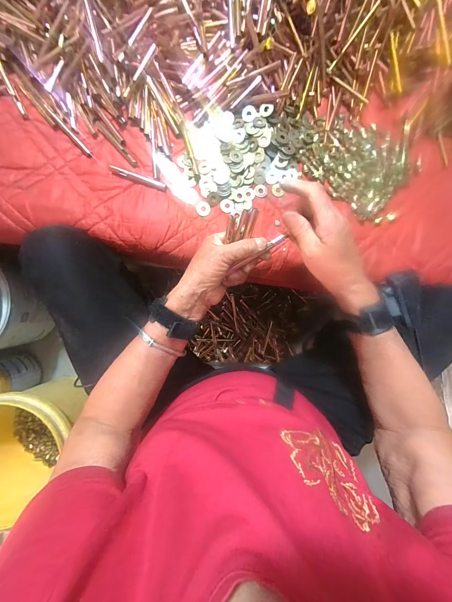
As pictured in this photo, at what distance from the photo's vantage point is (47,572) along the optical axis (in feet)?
0.50

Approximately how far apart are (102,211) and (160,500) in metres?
0.38

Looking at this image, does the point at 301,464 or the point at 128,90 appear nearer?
the point at 301,464

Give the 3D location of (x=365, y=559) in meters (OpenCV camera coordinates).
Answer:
(0.095, 0.176, 0.168)

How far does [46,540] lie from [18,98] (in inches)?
22.14

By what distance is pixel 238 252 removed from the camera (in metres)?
0.29

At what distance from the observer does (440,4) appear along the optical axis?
0.38 meters

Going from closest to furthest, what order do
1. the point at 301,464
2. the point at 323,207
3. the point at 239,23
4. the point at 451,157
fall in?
the point at 301,464
the point at 323,207
the point at 239,23
the point at 451,157

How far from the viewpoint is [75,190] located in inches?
15.21

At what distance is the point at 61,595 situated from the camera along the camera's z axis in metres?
0.14

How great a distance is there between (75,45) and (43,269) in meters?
0.35

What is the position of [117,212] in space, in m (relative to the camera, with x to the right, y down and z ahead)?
(-0.171, -0.140, 0.388)

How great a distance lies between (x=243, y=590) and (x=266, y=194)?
440 mm

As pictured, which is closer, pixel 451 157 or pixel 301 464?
pixel 301 464

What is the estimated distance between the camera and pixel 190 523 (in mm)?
179

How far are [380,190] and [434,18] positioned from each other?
0.27 m

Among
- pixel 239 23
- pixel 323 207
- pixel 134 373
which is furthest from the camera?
pixel 239 23

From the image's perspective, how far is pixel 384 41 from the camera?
0.41 m

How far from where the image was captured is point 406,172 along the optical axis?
42.3 centimetres

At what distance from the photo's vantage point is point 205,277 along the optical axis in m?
0.29

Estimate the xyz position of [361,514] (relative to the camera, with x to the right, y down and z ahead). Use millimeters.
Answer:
(119, 188, 216)

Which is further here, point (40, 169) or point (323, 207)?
point (40, 169)

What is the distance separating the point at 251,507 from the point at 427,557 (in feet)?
0.41
